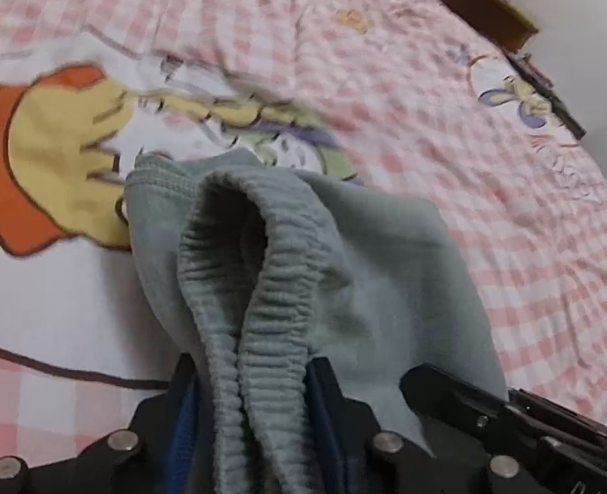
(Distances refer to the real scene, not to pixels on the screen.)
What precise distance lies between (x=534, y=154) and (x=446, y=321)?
0.488 metres

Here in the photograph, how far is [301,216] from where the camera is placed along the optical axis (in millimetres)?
109

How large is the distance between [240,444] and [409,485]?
0.050 m

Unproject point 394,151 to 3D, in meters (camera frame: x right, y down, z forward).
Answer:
(0.079, -0.082, 0.325)

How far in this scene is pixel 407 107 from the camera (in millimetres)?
397

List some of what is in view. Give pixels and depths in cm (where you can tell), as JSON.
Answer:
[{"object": "grey pants", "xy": [331, 277]}, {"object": "pink checked bedsheet", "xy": [396, 72], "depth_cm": 47.3}]

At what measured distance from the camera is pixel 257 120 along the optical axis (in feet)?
0.869

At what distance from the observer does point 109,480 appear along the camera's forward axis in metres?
0.059

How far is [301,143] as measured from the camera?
10.57 inches

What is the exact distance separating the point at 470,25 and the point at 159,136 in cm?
225.3

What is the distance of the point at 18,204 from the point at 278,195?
129 mm

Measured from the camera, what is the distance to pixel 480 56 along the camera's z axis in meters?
0.655

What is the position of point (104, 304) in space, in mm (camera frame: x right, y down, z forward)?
(-77, 22, 139)

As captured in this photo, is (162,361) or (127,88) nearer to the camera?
(162,361)

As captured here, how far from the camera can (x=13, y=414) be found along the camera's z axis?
0.096 meters

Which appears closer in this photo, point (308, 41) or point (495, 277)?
point (495, 277)

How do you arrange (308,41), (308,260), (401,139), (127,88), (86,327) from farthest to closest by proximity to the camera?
(308,41) > (401,139) > (127,88) > (86,327) > (308,260)

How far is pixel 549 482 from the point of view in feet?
0.296
